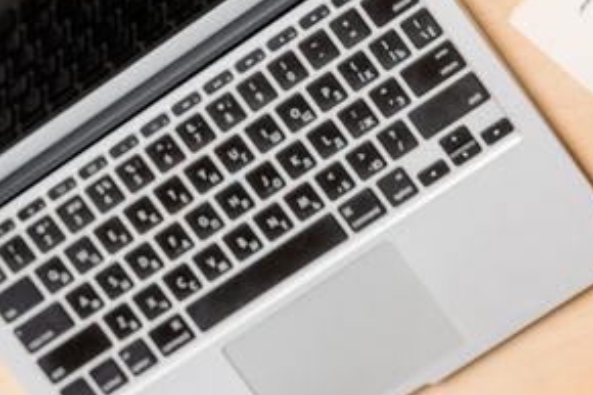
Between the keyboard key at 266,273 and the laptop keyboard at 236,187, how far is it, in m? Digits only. 0.047
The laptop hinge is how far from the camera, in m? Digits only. 1.160
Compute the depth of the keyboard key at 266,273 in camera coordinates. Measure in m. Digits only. 1.160
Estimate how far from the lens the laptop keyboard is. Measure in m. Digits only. 1.154
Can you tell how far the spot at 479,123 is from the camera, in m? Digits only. 1.135
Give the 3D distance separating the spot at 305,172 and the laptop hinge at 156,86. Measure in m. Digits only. 0.091
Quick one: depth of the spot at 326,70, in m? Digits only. 1.142
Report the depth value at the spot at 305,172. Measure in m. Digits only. 1.147
